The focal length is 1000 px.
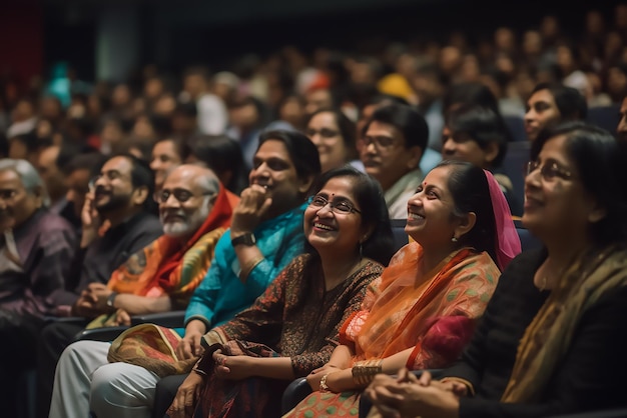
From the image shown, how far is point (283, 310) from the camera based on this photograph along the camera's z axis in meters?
2.92

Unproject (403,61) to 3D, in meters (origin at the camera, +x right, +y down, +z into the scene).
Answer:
(0.68, -1.12, 7.59)

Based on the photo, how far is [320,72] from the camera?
8.09 m

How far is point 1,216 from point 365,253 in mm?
1889

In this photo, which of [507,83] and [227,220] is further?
[507,83]

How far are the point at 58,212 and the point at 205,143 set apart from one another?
94 centimetres

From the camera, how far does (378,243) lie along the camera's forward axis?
114 inches

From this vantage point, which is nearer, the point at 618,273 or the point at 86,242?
the point at 618,273

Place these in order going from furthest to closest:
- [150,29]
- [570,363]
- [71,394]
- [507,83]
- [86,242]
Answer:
[150,29] > [507,83] > [86,242] > [71,394] > [570,363]

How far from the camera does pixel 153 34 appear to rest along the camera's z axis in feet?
39.2

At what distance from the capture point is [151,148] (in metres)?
4.98

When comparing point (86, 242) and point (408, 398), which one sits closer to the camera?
point (408, 398)

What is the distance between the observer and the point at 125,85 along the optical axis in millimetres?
9555

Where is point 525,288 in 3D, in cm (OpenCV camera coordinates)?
(47, 17, 220)

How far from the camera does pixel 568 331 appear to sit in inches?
80.0

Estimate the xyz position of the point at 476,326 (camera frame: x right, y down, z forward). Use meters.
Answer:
(0.38, 0.27, 2.31)

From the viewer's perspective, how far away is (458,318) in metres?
2.34

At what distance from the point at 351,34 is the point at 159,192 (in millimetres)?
8388

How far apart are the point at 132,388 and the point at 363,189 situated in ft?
2.95

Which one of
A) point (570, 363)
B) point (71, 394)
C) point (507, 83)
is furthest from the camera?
point (507, 83)

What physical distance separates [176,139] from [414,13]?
22.8 ft

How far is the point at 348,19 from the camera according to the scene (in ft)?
38.7

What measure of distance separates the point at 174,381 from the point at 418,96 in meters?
3.82
